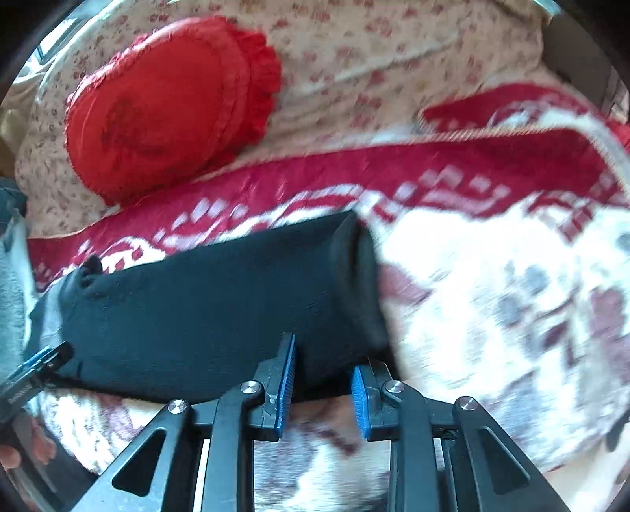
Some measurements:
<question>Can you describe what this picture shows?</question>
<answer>A gripper with blue-lined fingers is at a piece of folded black fabric lying on a red and white patterned blanket, with a red ruffled cushion behind it and part of another gripper at the left.</answer>
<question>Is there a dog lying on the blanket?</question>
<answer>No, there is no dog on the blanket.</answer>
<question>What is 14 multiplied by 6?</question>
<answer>14 multiplied by 6 is 84.</answer>
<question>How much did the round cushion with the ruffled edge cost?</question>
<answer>I can't tell its price from the photo.</answer>
<question>Give me the range from the camera to the spot at pixel (x=126, y=232). Tell me briefly.</question>
<answer>I'd estimate 254 mm.</answer>
<question>What's the distance to the point located at (x=205, y=299) from the camera position? Tell me briefly.</question>
<answer>Roughly 161 mm.</answer>
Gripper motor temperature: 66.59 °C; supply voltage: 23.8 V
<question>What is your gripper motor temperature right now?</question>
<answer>My gripper motor temperature is 66.59 °C.</answer>
